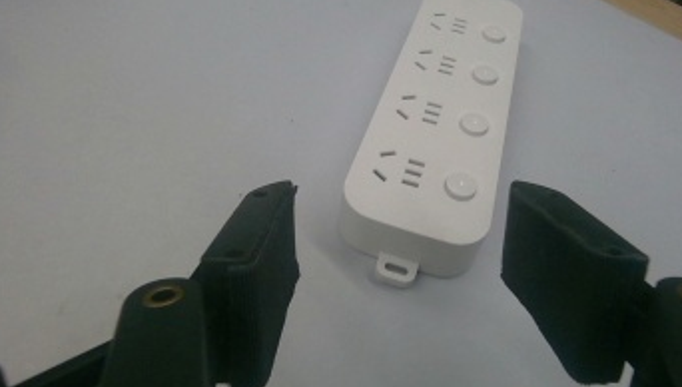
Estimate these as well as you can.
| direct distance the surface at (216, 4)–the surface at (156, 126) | 12.2 centimetres |
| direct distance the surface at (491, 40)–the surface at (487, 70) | 3.1 centimetres |
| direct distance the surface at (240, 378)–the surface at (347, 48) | 25.7 centimetres |
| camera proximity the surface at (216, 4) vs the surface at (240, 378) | the surface at (240, 378) |
